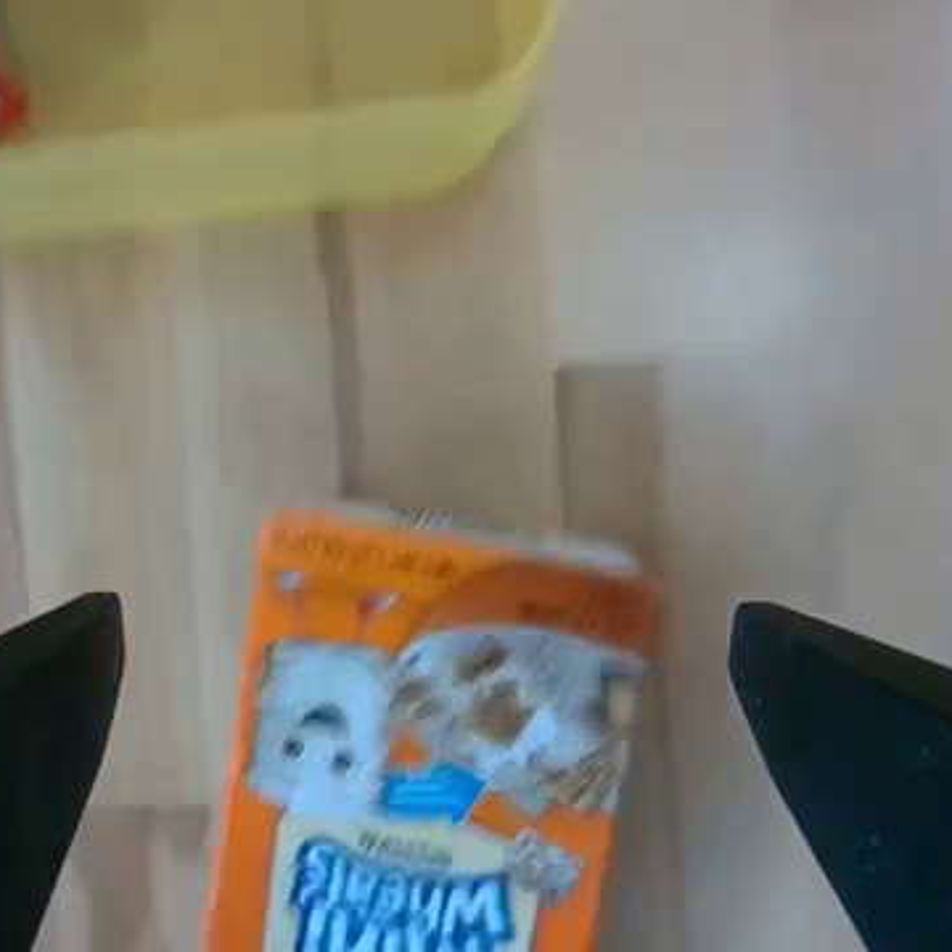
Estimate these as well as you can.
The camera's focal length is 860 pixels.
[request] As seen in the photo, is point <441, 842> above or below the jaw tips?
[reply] below
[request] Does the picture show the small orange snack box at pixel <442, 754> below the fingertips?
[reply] yes
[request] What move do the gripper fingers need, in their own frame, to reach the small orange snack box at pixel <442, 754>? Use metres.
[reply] right 0.006, then down 0.047, then forward 0.037
